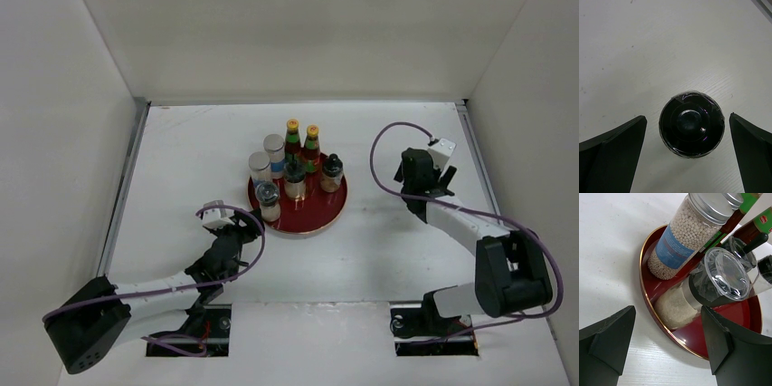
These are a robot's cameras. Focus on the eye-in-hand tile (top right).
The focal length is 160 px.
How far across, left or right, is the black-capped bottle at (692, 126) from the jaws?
0.4 centimetres right
